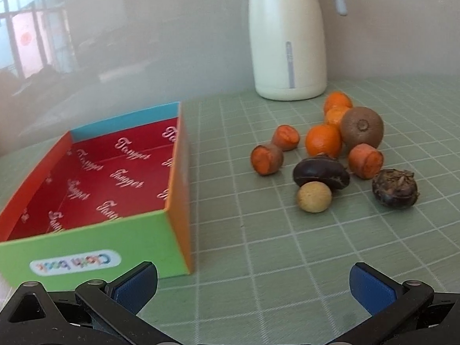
**With x growing to the right, is centre_x minus the brown kiwi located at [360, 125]'s x less than zero?**
Yes

**Would the claim 'the cream thermos jug sits to the left of the brown kiwi from the camera's view' be a mistake?**
No

**If the cream thermos jug and the small round tan fruit located at [314, 196] swapped places, would the cream thermos jug look bigger to the camera afterward?**
Yes

**Sorting detections by x descending, would the small round tan fruit located at [314, 196] come after or before an object sitting exactly at the image centre?**
Before

